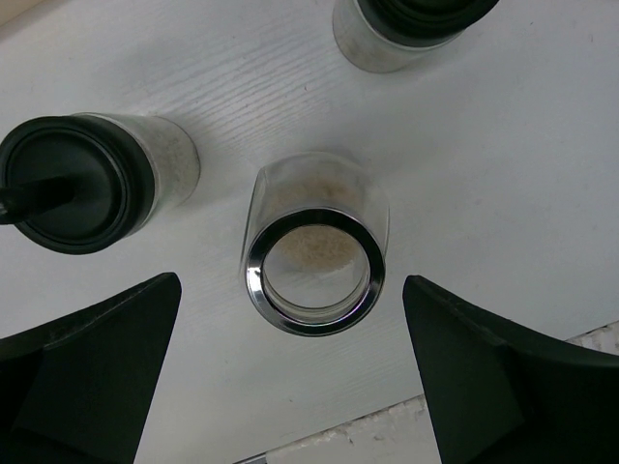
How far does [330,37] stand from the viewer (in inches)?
9.61

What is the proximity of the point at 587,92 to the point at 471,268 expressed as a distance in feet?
0.472

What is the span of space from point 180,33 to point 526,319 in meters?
0.334

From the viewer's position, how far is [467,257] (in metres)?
0.289

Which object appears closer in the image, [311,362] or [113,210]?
[113,210]

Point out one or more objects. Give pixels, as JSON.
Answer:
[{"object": "clear silver-rimmed jar", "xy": [315, 256]}]

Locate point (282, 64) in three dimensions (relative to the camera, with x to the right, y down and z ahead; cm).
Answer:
(-1.5, -11.5, 24.8)

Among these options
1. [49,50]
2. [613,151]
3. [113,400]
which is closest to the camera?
[113,400]

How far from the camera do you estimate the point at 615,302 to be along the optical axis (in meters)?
0.302

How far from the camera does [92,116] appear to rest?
0.166 m

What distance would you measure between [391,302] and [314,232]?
0.283 feet

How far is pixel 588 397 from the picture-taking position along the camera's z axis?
51 millimetres

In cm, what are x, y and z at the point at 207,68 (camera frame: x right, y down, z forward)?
(-6.4, -11.2, 24.7)

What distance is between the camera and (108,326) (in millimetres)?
99

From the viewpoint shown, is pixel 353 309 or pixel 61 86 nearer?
pixel 353 309

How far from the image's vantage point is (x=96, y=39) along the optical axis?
0.790 feet

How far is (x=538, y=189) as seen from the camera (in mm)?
275

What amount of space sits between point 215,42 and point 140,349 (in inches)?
8.08
